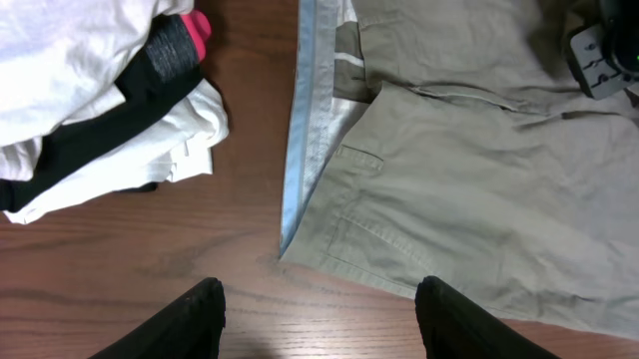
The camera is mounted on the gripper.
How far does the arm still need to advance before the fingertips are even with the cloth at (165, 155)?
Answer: 200mm
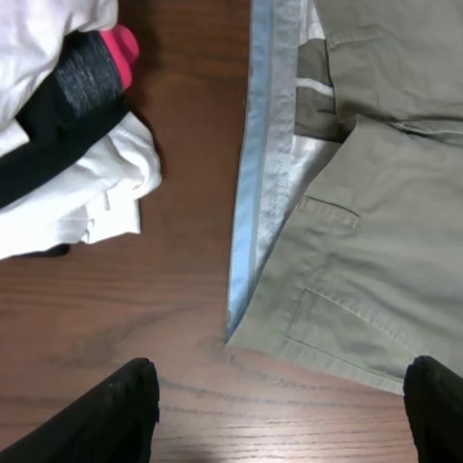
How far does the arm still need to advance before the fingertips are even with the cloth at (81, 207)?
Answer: 201mm
